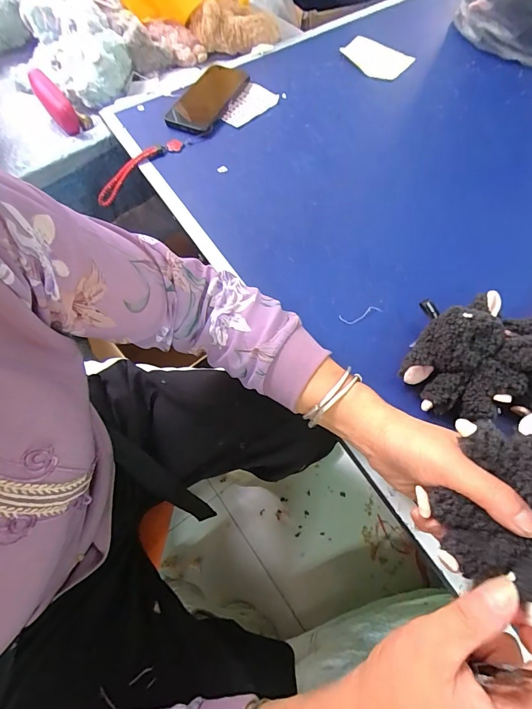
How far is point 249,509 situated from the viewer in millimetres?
835

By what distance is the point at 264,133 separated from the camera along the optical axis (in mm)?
575

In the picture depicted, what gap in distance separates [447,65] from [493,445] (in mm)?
716

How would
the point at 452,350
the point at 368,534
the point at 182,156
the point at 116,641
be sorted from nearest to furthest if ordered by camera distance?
1. the point at 452,350
2. the point at 116,641
3. the point at 182,156
4. the point at 368,534

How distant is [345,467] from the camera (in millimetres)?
866

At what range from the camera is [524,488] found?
0.234 meters

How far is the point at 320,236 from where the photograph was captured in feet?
1.588

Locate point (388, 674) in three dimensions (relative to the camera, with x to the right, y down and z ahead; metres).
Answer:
(0.071, 0.186, 0.213)

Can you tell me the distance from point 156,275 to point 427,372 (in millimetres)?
281

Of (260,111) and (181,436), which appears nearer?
(181,436)

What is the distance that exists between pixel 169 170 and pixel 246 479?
0.649 metres

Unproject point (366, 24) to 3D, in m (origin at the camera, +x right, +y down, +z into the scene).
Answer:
(0.182, -0.596, 0.662)

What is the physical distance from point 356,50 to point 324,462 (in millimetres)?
826

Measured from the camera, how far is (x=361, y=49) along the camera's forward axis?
64.9 cm

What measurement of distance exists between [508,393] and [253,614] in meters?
0.665

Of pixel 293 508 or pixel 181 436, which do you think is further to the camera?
pixel 293 508

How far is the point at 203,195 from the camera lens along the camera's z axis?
20.32 inches

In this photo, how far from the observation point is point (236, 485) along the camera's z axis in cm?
85.7

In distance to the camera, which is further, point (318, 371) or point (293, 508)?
point (293, 508)

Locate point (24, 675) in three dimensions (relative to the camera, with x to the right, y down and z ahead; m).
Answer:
(-0.235, 0.313, 0.357)

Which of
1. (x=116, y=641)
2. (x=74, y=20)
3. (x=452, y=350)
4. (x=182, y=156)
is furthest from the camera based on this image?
(x=74, y=20)

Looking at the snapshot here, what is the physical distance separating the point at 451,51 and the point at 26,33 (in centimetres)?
78.3

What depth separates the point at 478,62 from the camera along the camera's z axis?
0.647 meters
